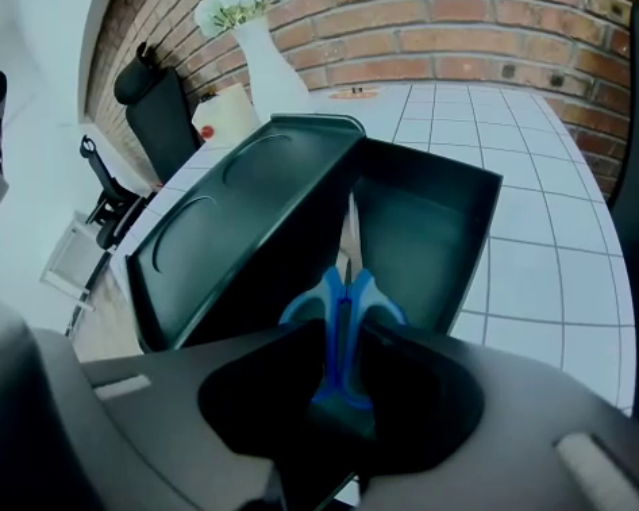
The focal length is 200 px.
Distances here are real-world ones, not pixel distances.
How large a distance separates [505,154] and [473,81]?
0.778 ft

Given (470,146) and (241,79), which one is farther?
(241,79)

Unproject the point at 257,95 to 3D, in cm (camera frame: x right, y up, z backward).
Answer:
(-11.3, 26.5, -27.4)

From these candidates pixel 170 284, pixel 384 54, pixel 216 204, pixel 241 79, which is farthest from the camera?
pixel 241 79

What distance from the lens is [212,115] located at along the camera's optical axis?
1.176ft

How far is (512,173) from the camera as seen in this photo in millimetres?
156

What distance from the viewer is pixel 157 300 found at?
15.0 cm

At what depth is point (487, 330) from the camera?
0.117 metres

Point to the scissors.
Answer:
(343,326)

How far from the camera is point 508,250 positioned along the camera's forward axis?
5.18 inches

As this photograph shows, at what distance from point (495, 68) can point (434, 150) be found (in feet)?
0.891

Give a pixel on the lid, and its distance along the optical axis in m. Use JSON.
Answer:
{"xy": [234, 226], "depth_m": 0.158}

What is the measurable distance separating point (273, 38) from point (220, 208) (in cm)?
49.5

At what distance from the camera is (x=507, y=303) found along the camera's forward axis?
118 mm

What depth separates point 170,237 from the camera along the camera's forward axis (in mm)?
183

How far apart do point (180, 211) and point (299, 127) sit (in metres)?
0.162

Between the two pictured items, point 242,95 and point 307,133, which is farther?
point 242,95

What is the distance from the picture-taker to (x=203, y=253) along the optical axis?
6.14 inches

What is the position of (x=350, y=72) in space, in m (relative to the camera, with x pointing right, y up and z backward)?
(0.062, 0.409, -0.341)

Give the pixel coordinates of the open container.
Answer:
(428,234)
